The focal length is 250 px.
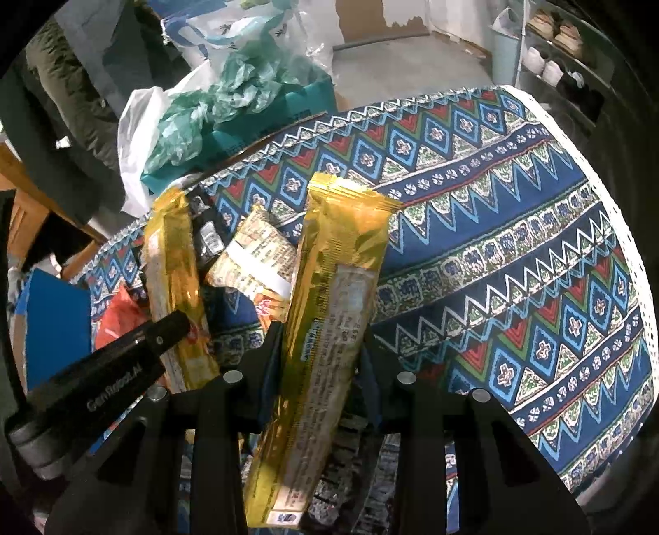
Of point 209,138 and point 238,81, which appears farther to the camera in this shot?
point 209,138

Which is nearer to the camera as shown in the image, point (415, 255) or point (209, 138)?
point (415, 255)

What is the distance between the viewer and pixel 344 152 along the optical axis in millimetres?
215

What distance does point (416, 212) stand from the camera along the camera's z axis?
0.192 meters

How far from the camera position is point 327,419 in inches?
3.70

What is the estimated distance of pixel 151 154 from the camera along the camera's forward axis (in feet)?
1.038

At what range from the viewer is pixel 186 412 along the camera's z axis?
6.2 centimetres

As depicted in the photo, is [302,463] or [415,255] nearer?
[302,463]

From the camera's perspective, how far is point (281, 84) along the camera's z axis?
11.29 inches

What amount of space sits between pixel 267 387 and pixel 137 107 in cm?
48.5

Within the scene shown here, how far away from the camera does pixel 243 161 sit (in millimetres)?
234

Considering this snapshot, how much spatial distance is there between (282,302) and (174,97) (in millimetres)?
378

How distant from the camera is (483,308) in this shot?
0.151 metres

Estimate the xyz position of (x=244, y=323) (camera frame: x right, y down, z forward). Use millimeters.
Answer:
(-61, 47, 199)

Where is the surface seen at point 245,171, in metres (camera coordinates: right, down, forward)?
(-0.071, -0.092, 0.228)

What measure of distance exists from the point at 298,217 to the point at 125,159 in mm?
377

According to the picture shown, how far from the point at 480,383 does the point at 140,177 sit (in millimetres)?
501
